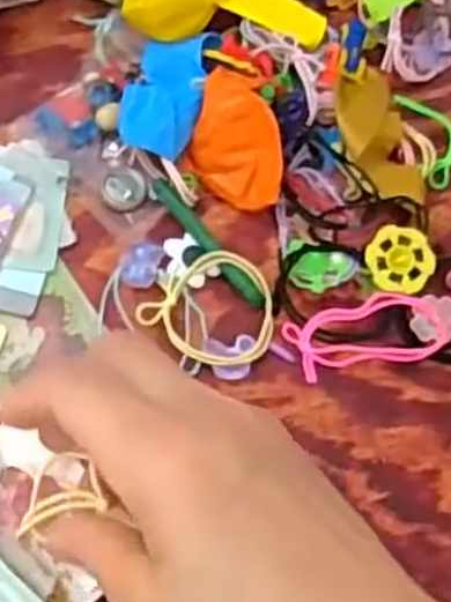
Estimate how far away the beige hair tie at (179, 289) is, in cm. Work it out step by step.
Edges: (135, 309), (273, 309)
Real size ≈ 6.5 cm
Apparent size = 273 - 135 = 138 px
Focal length ≈ 890 px
Depth = focal length × real size / apparent size = 890 × 6.5 / 138 = 41.9 cm
